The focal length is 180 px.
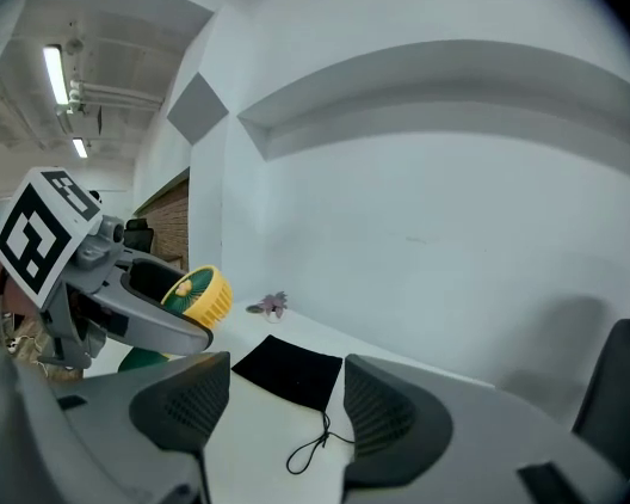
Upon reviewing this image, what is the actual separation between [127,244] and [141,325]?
9.659 feet

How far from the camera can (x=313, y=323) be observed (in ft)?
1.74

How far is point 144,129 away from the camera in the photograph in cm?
237.3

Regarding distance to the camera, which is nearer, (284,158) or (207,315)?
(207,315)

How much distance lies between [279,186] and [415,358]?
73.0 centimetres

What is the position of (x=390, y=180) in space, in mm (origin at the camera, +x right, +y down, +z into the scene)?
(203, -189, 458)

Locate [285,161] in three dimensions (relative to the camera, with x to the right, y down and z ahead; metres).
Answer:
(-0.104, -0.343, 0.645)

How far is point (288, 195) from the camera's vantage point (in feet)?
2.13

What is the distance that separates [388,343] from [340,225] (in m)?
0.38

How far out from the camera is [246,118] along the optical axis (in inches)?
23.05

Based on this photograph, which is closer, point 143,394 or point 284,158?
point 143,394

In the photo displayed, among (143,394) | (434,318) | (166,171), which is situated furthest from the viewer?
(166,171)

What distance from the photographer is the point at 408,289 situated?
450 mm

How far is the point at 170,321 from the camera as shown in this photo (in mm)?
95

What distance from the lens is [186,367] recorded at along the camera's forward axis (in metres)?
0.06

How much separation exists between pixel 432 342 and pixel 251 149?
0.89 metres

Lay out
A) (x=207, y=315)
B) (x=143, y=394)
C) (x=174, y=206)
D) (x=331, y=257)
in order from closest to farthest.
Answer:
(x=143, y=394) < (x=207, y=315) < (x=331, y=257) < (x=174, y=206)

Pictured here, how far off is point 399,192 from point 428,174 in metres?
0.09

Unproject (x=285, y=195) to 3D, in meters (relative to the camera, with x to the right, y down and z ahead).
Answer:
(-0.106, -0.213, 0.656)

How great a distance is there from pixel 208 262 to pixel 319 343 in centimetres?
55.9

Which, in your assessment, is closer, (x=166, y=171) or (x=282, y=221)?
(x=282, y=221)

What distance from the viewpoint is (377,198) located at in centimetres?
48.2

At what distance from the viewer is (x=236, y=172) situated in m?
0.61
